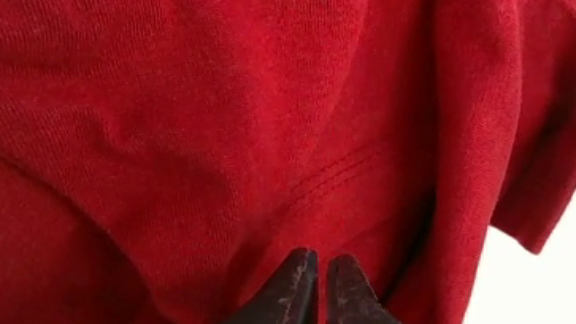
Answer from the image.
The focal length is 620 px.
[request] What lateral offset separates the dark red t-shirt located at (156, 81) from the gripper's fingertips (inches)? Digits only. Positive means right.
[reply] -1.2
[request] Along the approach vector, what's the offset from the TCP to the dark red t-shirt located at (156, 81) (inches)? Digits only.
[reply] 0.2
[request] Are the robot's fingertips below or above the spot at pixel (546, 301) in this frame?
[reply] above
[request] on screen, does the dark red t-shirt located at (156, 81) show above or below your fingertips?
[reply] above
